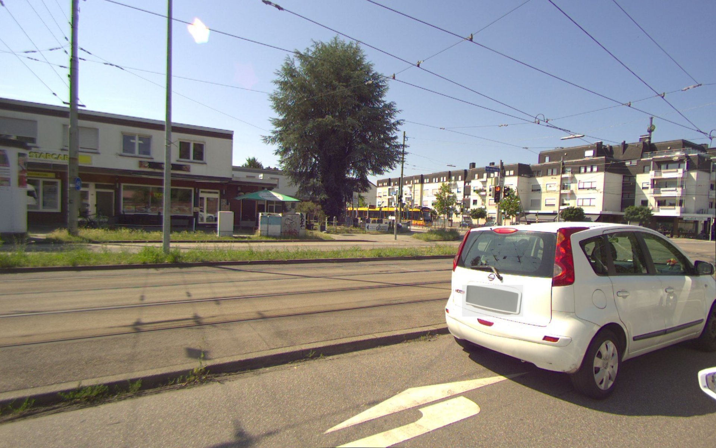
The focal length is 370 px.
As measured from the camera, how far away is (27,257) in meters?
8.51

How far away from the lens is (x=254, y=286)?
7295 millimetres

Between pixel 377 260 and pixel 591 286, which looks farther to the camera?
pixel 377 260

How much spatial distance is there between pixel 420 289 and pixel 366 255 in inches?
197

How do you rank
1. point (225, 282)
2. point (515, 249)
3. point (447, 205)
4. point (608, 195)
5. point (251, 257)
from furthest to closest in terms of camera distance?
point (447, 205) → point (608, 195) → point (251, 257) → point (225, 282) → point (515, 249)

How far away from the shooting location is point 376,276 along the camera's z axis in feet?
29.5

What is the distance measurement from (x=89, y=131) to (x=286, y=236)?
13.6 meters

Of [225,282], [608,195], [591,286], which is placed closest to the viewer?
[591,286]

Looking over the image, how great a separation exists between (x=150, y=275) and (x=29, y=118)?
20.7 meters

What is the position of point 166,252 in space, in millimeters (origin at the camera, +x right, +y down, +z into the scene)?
(-5085, 654, 9603)

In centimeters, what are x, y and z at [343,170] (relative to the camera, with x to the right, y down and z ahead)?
(-192, -592, 4008)

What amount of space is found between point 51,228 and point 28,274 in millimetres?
15298

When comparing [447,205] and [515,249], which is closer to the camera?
[515,249]

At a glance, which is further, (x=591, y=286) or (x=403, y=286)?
(x=403, y=286)

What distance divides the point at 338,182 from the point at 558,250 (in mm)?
35556

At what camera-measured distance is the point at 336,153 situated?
37.7 metres

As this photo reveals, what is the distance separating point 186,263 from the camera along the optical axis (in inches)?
379

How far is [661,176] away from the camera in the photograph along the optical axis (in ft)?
195

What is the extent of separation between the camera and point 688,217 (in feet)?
191

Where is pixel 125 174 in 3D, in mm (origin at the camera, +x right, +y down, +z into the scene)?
(-16099, -3427, 25160)

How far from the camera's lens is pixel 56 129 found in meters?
21.7

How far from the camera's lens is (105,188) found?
25.3 meters

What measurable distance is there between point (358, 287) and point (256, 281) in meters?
2.20
